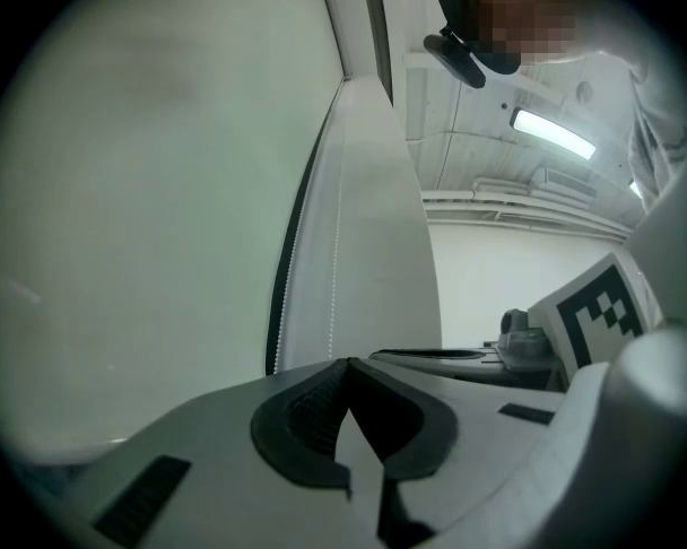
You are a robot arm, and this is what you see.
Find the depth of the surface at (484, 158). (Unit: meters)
1.27m.
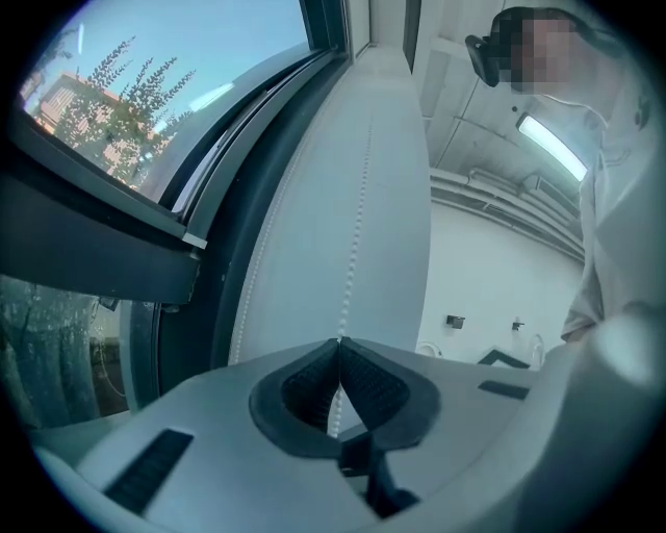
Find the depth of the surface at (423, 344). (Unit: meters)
1.30m.
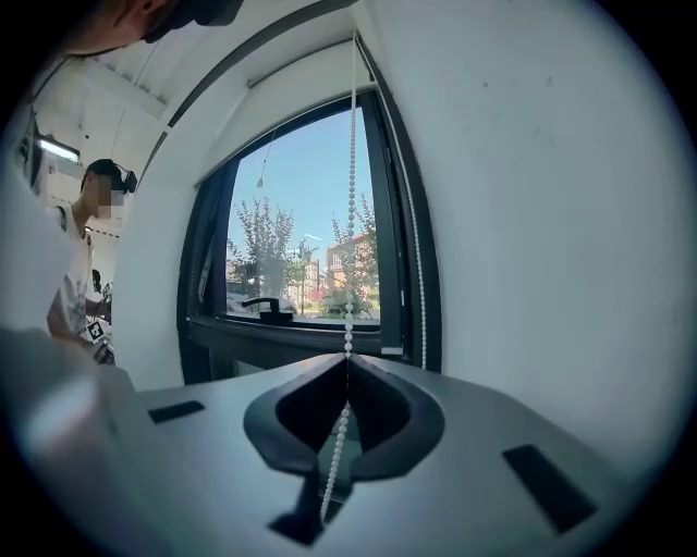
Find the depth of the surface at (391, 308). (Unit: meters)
0.24m.
